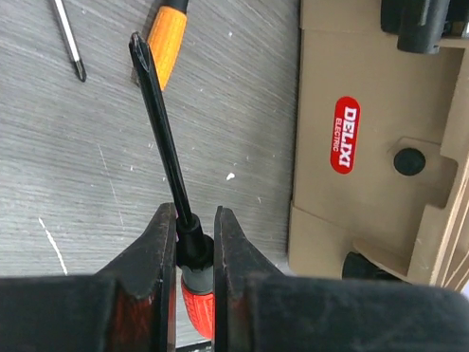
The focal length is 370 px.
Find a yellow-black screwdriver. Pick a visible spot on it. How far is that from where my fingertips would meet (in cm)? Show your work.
Where the fingertips would meet: pixel (192, 213), depth ≈ 14.9 cm
Yellow-black screwdriver: pixel (165, 39), depth ≈ 24.0 cm
Forward = object depth - fingertip depth = 24.0 - 14.9 = 9.1 cm
Right of the fingertips ≈ -1.9 cm
Down from the fingertips ≈ -10.2 cm
Straight-line distance = √(forward² + right² + down²) = √(9.1² + (-1.9)² + (-10.2)²) = 13.8 cm
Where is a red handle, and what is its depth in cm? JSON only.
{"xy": [199, 305], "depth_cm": 15.5}
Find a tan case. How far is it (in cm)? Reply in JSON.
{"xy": [426, 227], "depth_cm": 29.5}
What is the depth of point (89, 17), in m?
0.222
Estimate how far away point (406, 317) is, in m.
0.033
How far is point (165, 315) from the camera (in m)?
0.082
